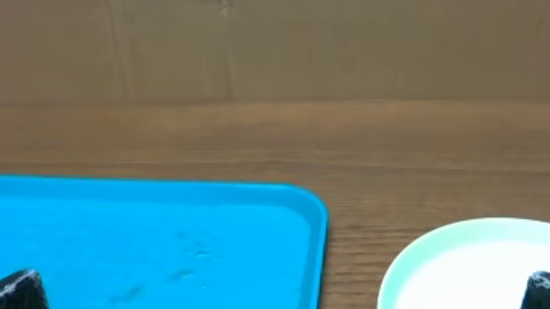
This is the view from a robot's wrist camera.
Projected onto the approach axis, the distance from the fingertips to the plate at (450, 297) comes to 0.16 m.
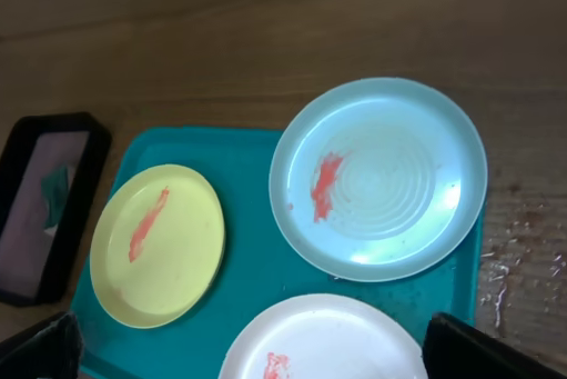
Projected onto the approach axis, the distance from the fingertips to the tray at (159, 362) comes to 0.20 m.
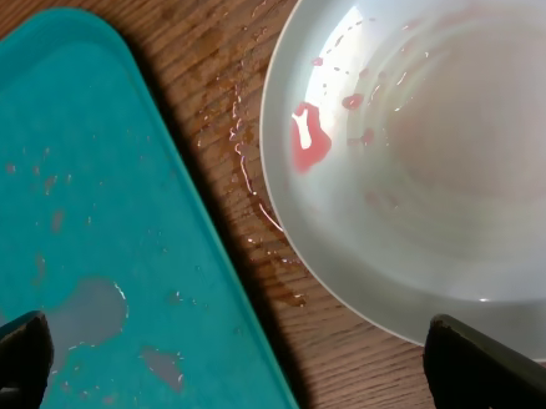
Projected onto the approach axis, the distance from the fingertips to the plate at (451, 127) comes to 0.10 m.
